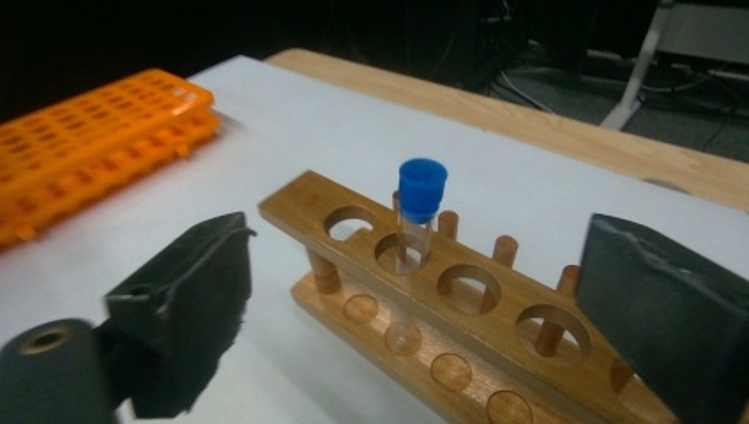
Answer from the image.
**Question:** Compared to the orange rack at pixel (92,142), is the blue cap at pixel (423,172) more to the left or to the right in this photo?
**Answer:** right

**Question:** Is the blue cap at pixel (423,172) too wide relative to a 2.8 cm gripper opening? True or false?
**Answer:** false

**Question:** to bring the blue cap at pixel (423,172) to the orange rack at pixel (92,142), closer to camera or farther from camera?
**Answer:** farther

